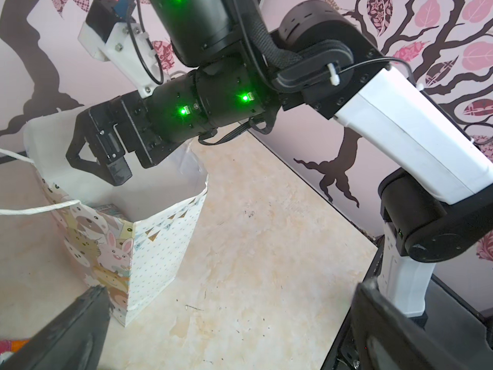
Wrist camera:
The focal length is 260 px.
- What's the horizontal offset of the white paper bag near x=159, y=238 from the tool tip in this view?
(A) right 8.4cm
(B) left 8.4cm
- B
- Robot self-check: advance 40cm in gripper direction; still short of the white paper bag near x=159, y=238?
(A) No
(B) Yes
- A
